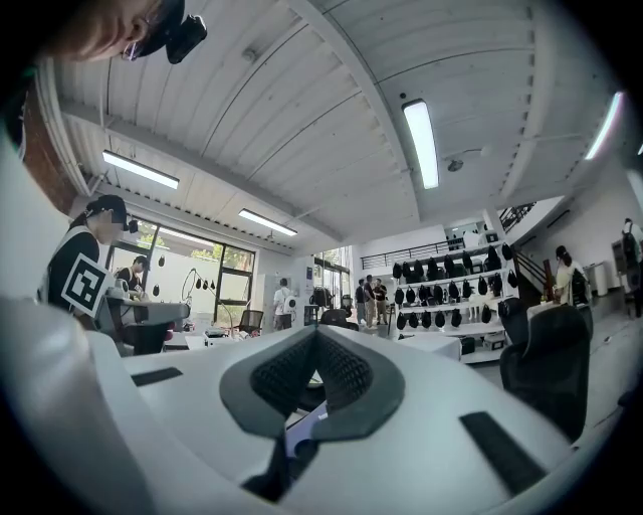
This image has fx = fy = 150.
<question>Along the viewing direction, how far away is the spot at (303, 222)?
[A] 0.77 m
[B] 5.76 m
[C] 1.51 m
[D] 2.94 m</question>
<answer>[D] 2.94 m</answer>
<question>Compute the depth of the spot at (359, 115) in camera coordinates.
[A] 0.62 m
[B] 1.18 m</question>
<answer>[B] 1.18 m</answer>
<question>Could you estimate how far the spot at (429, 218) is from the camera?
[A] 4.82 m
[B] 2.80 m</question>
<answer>[B] 2.80 m</answer>
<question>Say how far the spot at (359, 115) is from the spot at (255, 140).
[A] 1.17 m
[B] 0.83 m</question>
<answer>[A] 1.17 m</answer>
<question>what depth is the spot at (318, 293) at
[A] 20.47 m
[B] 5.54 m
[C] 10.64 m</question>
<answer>[B] 5.54 m</answer>
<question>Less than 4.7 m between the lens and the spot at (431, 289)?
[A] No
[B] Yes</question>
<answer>[B] Yes</answer>
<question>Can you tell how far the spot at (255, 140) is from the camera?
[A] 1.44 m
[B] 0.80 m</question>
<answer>[A] 1.44 m</answer>
